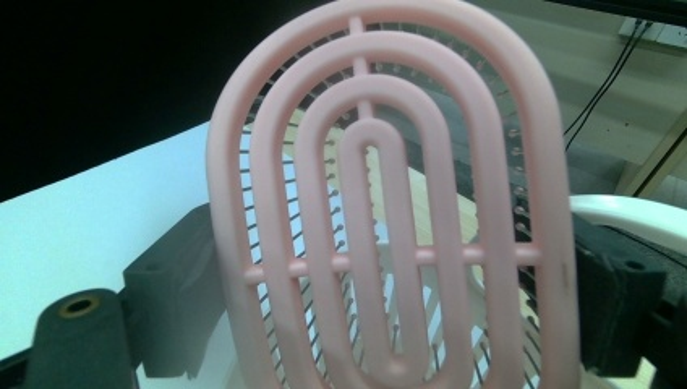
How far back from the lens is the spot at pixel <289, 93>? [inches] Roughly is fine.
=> around 3 inches
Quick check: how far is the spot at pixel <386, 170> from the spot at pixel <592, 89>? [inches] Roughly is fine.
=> around 50 inches
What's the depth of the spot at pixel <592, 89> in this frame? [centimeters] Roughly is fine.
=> around 106 centimeters
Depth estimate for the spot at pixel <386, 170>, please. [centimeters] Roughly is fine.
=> around 7 centimeters
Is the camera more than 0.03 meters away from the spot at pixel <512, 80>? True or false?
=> true
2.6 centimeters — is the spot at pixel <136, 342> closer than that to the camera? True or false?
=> false
